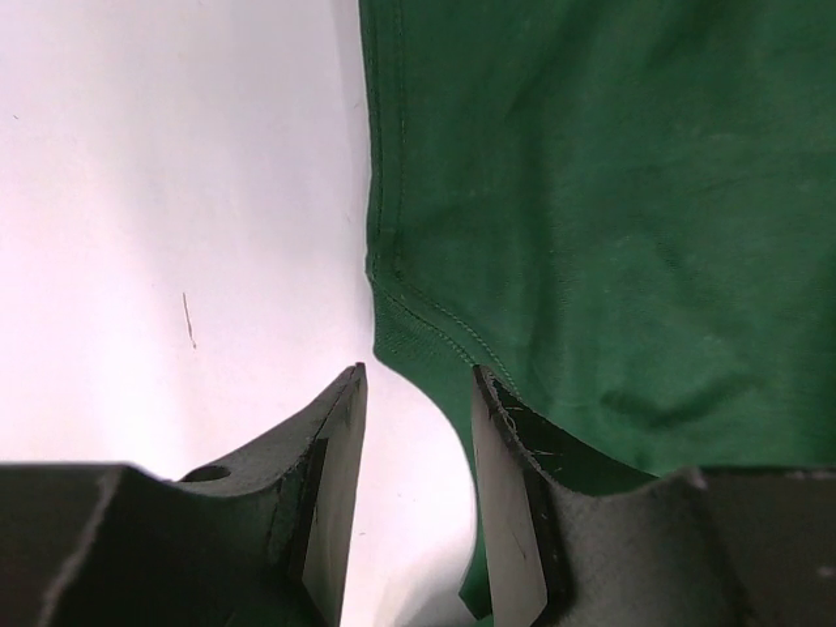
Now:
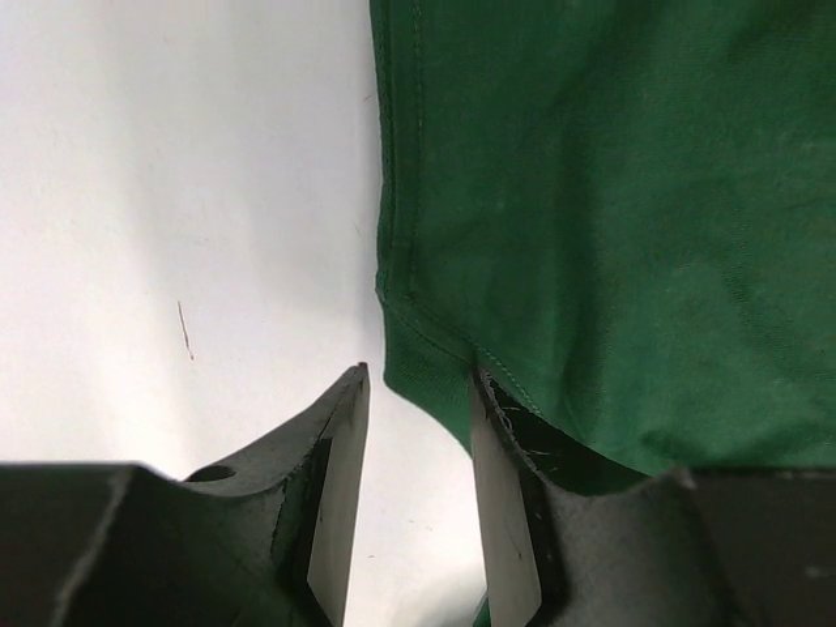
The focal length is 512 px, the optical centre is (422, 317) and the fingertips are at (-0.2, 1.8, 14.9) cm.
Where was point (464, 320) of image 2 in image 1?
[444, 295]
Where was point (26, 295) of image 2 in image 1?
[35, 294]
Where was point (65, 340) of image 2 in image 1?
[72, 336]
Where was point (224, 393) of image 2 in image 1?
[224, 380]
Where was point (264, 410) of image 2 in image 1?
[263, 394]
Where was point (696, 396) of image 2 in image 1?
[644, 354]
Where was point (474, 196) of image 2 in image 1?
[449, 187]
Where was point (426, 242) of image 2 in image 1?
[409, 227]
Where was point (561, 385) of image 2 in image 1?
[529, 351]
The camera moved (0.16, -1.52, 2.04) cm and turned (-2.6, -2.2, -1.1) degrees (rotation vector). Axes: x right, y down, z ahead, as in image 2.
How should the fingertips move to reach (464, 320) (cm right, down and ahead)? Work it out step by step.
In image 1: (444, 295)
Lens distortion: small
With the camera's turn undone = (444, 295) rotated by (2.6, 2.2, 1.1) degrees = (464, 272)
Shift in y = 272 - 320 = -48 px
Pixels from centre = 272 - 317 = -45 px
Depth = (focal length · move down - pixels from centre · move ahead) / shift = (512 · (-1.52) - (-45) · 2.04) / (-48) = (-778.24 - (-91.8)) / (-48) = -686.44 / (-48) = 14.3 cm
Right of the camera = (x - centre x) · depth / focal length = (464 - 422) · 14.3 / 512 = 1.2 cm
Down from the camera = (y - centre y) · depth / focal length = (320 - 317) · 14.3 / 512 = 0.1 cm
Offset = (right, down, depth) - fingertips = (1.2, 0.1, 14.3) - (-0.2, 1.8, 14.9) = (1.4, -1.7, -0.6) cm
Would closing now pinch that exact spot? maybe
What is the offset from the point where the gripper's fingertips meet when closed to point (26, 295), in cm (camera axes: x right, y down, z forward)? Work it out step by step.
In image 1: (35, 294)
Lens distortion: small
With the camera's turn undone = (35, 294) rotated by (2.6, 2.2, 1.1) degrees = (65, 265)
Shift in x = 65 - 26 = 39 px
Pixels from centre = 65 - 422 = -357 px
Depth = (focal length · move right - pixels from centre · move ahead) / shift = (512 · 0.16 - (-357) · 2.04) / 39 = (81.92 - (-728.28)) / 39 = 810.2 / 39 = 20.8 cm
Right of the camera ≈ -16.3 cm
Down from the camera ≈ -0.9 cm
Offset = (right, down, depth) - fingertips = (-16.3, -0.9, 20.8) - (-0.2, 1.8, 14.9) = (-16.1, -2.7, 5.9) cm
Would closing now pinch that exact spot? no
